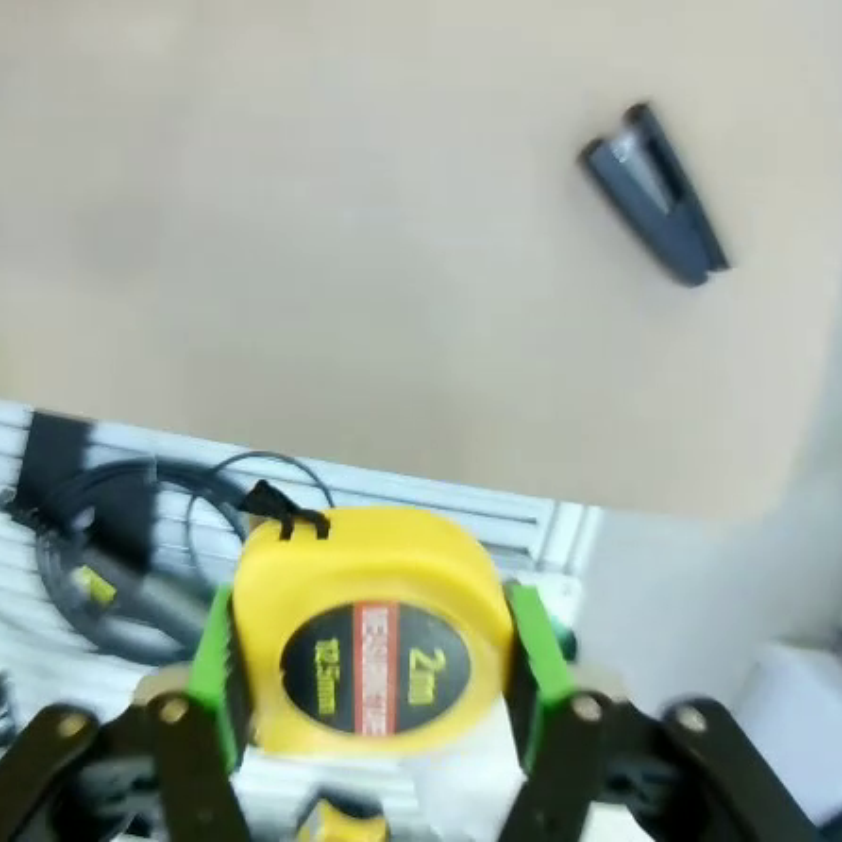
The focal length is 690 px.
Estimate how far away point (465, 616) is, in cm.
11.6
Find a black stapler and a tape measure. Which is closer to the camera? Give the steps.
Black stapler: at (631, 163), depth ≈ 38.4 cm
Tape measure: at (372, 625), depth ≈ 11.5 cm
Compare the depths: 11.5 < 38.4
Closer to the camera: tape measure
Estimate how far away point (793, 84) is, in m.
0.40
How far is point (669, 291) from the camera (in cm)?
42.9
